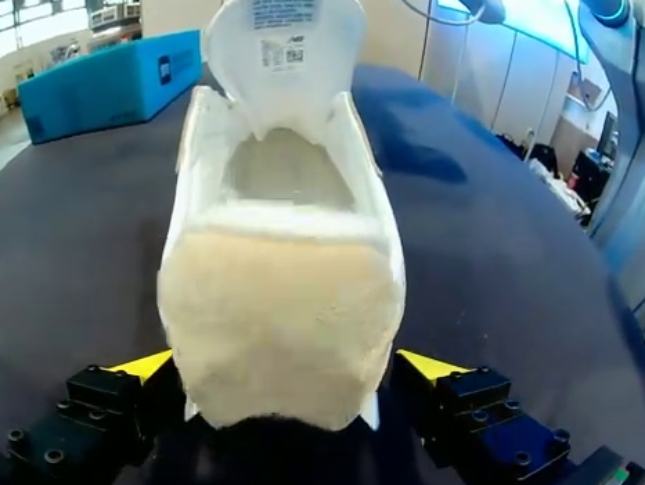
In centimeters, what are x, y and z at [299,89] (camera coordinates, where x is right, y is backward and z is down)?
(-1.1, -14.1, -8.2)

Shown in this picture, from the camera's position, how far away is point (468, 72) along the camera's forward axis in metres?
1.859

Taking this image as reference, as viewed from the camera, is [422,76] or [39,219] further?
[422,76]

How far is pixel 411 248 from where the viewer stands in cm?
22.3

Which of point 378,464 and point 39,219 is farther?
point 39,219

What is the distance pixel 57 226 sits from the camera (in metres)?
0.198

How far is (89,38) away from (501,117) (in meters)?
5.210

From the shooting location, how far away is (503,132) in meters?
2.207

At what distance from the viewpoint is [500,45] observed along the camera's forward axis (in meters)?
1.639

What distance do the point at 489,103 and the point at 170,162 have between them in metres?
2.624

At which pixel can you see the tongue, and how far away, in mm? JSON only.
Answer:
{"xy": [281, 45], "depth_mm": 118}

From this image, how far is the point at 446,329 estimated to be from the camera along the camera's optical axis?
0.564 feet

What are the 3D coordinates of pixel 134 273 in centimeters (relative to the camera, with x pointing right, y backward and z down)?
(-13.2, -17.6, 2.2)

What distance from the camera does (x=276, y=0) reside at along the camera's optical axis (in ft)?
0.321

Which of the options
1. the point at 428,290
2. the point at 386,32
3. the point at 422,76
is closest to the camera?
the point at 428,290

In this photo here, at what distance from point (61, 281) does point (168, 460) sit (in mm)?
160

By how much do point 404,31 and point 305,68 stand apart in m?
2.172

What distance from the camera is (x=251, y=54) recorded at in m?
0.118
